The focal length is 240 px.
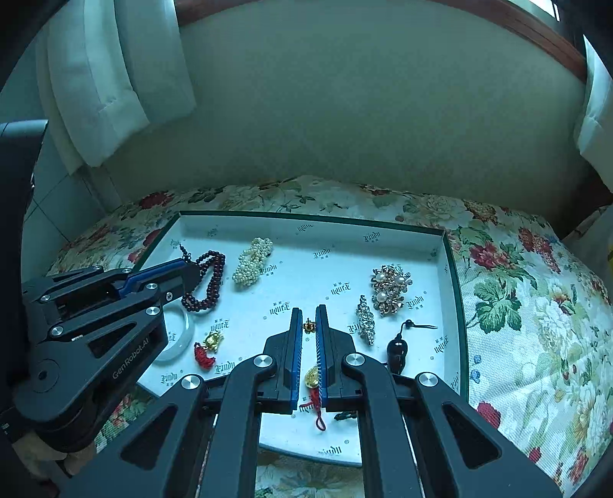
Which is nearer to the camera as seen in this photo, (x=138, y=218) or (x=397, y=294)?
(x=397, y=294)

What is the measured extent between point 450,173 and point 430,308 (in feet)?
1.06

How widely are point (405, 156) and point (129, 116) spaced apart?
476 mm

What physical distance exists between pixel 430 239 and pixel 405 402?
0.20 meters

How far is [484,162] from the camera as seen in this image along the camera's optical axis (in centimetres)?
33.7

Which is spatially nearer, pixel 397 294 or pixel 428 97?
pixel 397 294

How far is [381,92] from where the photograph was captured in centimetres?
30.2

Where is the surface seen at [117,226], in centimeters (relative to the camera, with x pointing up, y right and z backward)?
(6.4, -41.7, -38.3)

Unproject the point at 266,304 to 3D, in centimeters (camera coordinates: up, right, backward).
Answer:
(-4.5, -4.0, -21.5)

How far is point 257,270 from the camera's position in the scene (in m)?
0.23

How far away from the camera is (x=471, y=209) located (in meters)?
0.32

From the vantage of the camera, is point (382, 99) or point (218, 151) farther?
point (218, 151)

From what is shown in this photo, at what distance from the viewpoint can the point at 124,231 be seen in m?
0.36

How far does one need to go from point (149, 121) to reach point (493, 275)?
1.775 ft

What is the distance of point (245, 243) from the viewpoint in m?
0.28

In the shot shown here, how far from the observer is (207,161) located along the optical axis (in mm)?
439

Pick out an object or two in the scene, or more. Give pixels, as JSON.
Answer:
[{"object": "small gold stud", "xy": [307, 326]}]

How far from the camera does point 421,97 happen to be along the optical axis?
0.29 m
